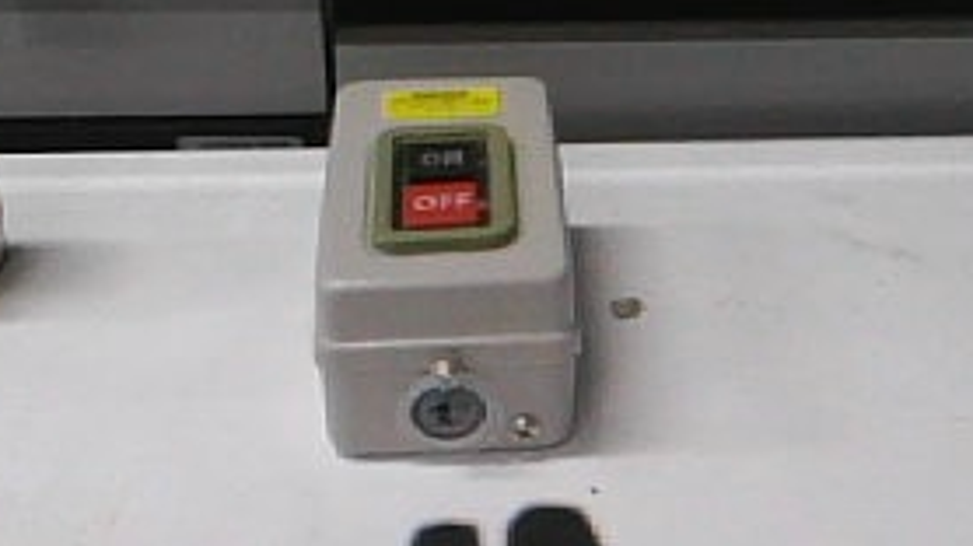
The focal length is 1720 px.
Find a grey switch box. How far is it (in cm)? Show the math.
Pixel: (446, 271)
Endpoints: (316, 267), (575, 267)
Size in the image = 575 − 316 = 259 px
Physical size ≈ 5.7 cm
Distance from the camera = focal length × physical size / size in the image = 1720 × 5.7 / 259 = 37.9 cm
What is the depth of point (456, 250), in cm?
38.1
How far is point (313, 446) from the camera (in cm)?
40.1
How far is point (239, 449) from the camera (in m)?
0.400
